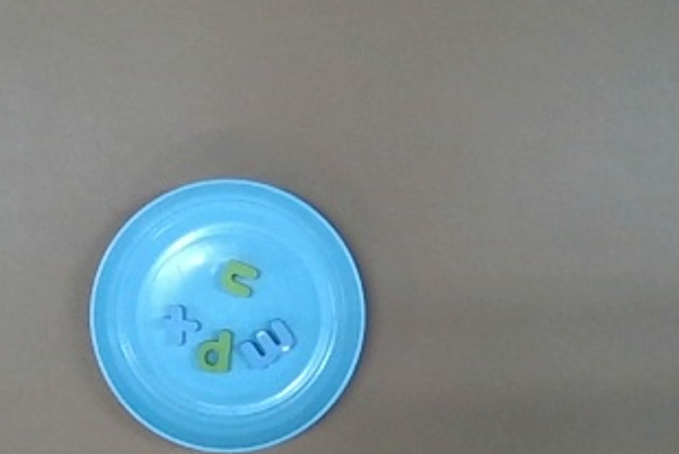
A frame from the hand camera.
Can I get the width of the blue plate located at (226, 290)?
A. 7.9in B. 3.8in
A
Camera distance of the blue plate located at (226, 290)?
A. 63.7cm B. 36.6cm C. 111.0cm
A
